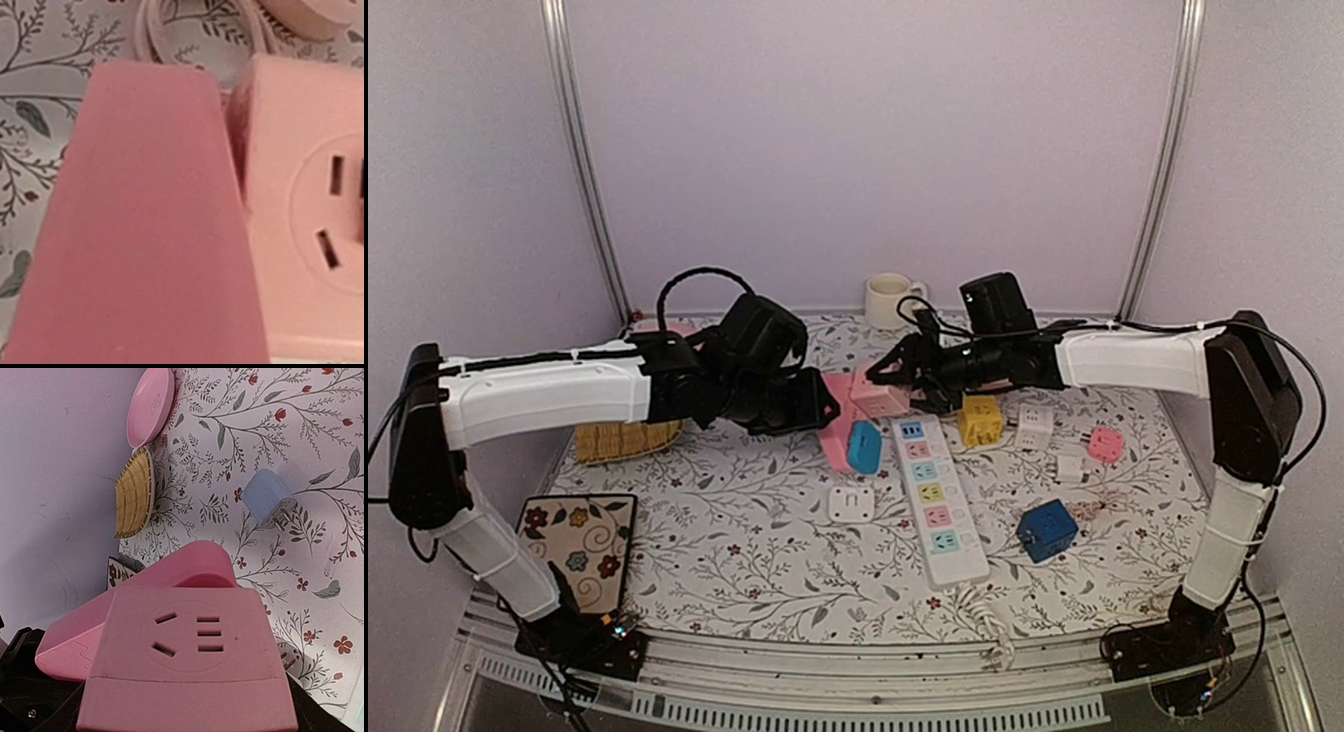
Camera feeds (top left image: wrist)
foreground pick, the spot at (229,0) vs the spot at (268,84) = the spot at (268,84)
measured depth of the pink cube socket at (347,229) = 11.3cm
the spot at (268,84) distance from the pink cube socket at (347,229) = 3.2cm
